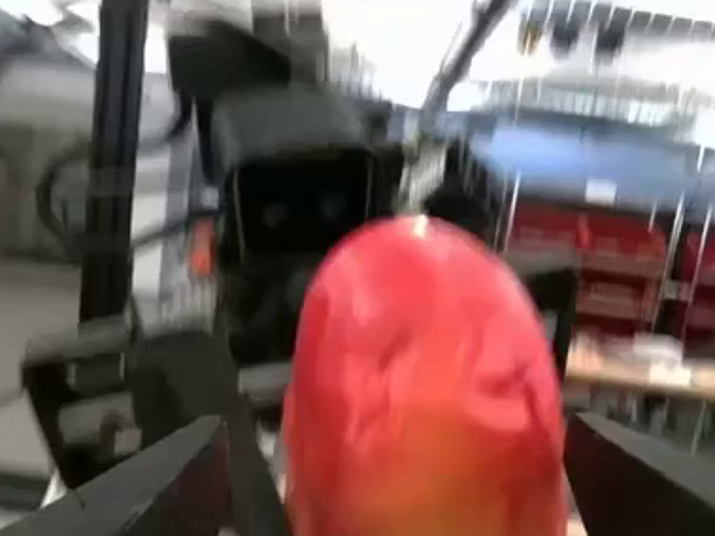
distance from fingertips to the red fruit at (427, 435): 1.5cm
